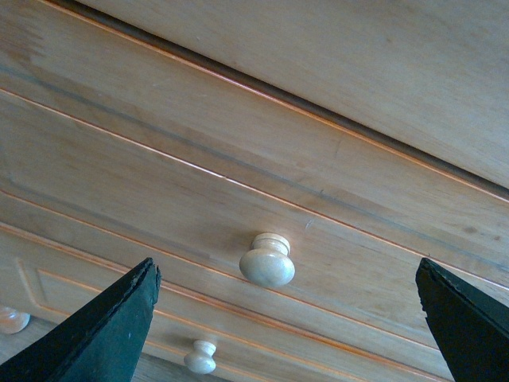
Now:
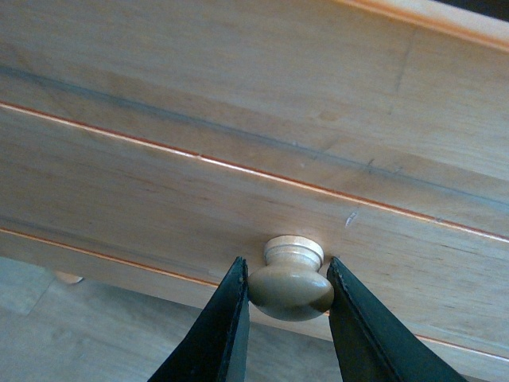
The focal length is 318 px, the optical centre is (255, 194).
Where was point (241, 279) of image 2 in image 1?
on the gripper
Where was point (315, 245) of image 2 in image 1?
moved
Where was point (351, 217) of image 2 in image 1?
moved
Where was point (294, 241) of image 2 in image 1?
moved
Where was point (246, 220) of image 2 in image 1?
moved
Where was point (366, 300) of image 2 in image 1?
on the gripper
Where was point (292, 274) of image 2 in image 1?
moved
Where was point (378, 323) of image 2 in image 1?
on the gripper
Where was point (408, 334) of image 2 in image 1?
on the gripper
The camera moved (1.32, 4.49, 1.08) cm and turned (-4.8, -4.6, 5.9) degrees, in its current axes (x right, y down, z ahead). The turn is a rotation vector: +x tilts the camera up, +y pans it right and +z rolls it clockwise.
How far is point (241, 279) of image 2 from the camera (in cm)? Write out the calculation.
Match in image 1: it moves with the camera, so can't triangulate
Depth ≈ 8.2 cm
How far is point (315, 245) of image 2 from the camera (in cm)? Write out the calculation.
Match in image 1: it moved, so can't triangulate
Depth ≈ 9.4 cm
